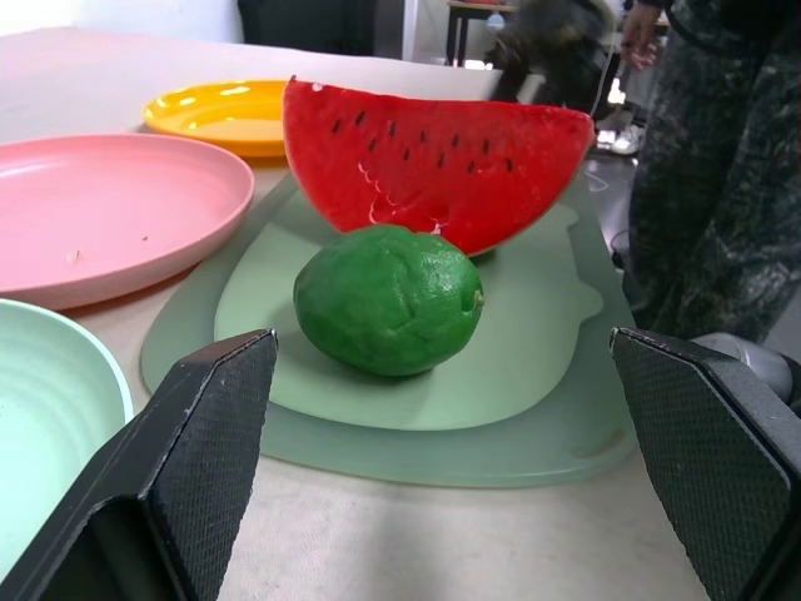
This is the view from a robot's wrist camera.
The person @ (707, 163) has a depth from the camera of 86 centimetres.
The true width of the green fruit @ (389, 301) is 6 centimetres.
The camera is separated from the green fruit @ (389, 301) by 16 centimetres.
